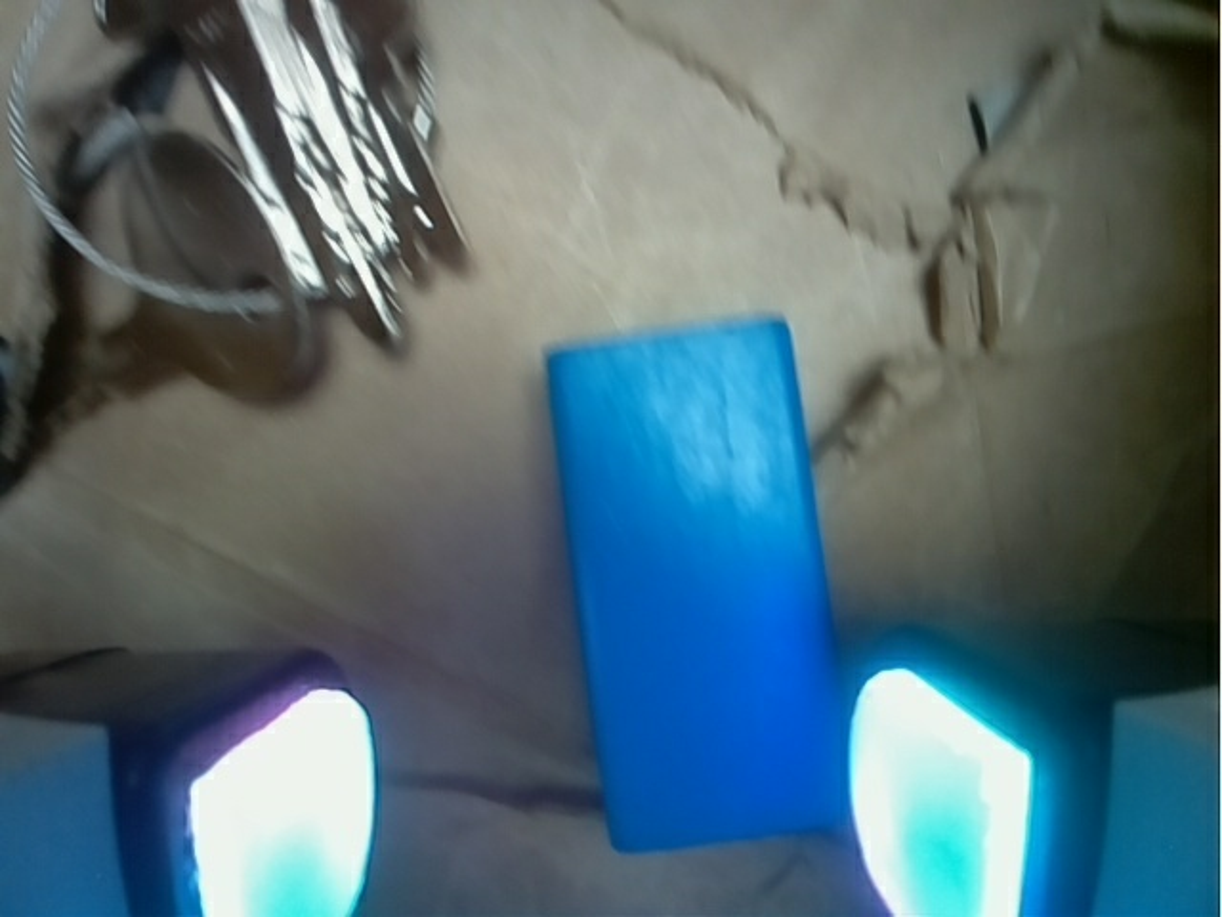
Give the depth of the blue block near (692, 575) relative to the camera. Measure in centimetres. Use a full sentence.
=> Along the camera's viewing axis, the blue block near (692, 575) is 7.3 cm out.
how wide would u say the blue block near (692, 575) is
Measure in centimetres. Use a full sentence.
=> The width across the blue block near (692, 575) works out to 3.0 cm.
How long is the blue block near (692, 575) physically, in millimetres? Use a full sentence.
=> Based on the photo, the length of the blue block near (692, 575) is estimated at 60 mm.
